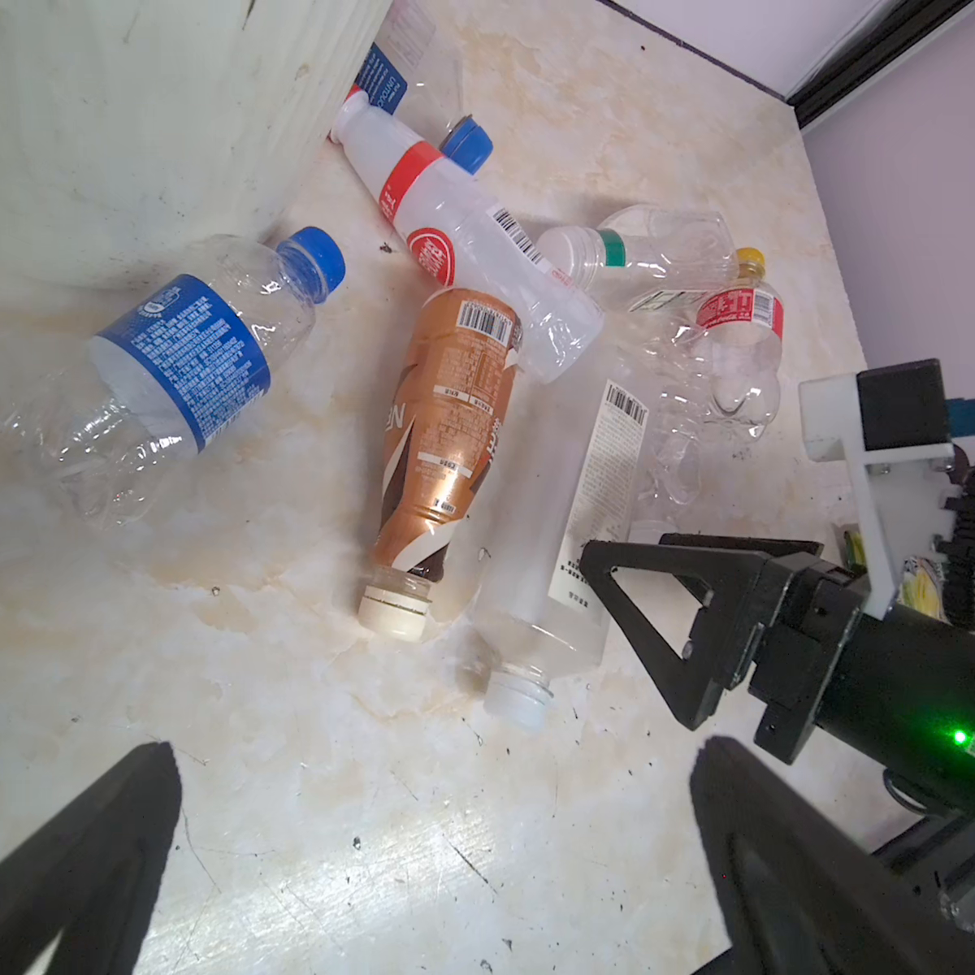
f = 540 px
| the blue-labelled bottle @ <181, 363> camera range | 0.202 meters |
